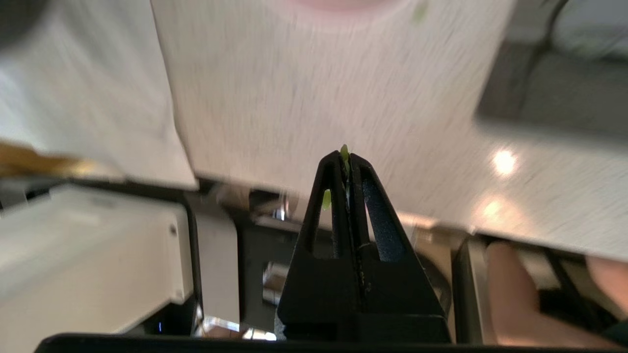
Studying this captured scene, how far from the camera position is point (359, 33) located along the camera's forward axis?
22.3cm

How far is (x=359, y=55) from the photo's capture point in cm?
23.1

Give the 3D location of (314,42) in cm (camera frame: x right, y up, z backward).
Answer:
(0.0, 9.9, -23.4)

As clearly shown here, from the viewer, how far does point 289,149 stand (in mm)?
303

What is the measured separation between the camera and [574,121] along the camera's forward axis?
0.746 ft

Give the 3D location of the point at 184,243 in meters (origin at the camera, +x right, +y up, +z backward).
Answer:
(-0.167, -0.088, -0.404)

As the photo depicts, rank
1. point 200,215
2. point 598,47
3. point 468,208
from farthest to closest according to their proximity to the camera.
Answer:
point 200,215 → point 468,208 → point 598,47

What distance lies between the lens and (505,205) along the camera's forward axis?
274 mm

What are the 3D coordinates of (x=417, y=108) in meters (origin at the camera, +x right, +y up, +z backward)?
(0.079, 0.052, -0.242)

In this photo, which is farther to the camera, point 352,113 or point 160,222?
point 160,222

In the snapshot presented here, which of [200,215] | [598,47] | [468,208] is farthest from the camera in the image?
[200,215]

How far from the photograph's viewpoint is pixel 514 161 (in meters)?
0.251

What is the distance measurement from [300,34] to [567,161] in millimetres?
227

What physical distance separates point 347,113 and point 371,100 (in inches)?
0.90

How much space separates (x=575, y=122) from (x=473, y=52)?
95mm

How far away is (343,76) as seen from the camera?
24.3cm

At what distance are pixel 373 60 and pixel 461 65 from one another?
0.201 ft

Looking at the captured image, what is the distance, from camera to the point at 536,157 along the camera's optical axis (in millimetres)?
246

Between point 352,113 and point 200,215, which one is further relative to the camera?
point 200,215

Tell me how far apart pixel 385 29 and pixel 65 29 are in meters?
0.289

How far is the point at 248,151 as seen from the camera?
0.318 m

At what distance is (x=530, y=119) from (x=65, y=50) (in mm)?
413

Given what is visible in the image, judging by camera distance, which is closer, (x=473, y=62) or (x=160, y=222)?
(x=473, y=62)
